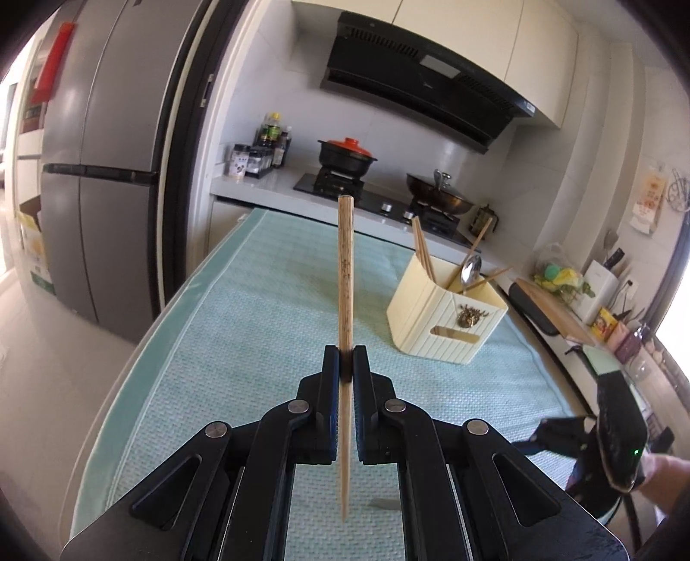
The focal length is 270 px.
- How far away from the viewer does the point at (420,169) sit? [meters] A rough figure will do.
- I'd estimate 1.23 m.
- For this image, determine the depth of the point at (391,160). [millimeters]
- Depth: 1207 mm.
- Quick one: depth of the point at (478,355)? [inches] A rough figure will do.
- It's 18 in away.
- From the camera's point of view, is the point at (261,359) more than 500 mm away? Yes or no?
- no
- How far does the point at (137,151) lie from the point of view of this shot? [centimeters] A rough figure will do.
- The camera is 55 cm from the point at (137,151).
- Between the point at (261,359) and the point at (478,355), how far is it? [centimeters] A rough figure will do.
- Best guess: 39 cm.
